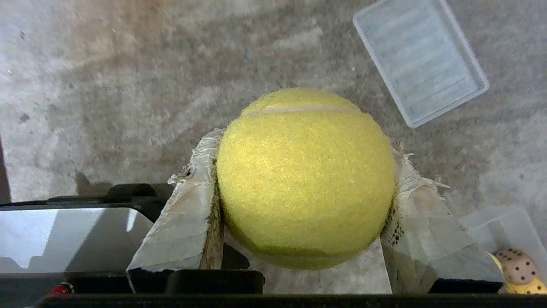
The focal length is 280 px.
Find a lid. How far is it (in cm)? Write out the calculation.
Pixel: (421, 60)
Opposite edges: (380, 73), (461, 30)
Apparent span = sqrt((461 - 380)^2 + (73 - 30)^2) = 92 px
Actual span ≈ 18.6 cm
Distance = focal length * actual span / apparent span = 280 * 18.6 / 92 = 56.6 cm
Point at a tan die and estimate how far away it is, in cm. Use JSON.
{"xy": [517, 265], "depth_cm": 52.2}
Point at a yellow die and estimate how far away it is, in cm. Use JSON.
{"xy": [529, 287], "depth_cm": 51.6}
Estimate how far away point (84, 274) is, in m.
0.381
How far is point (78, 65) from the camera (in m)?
0.631
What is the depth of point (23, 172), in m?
0.651
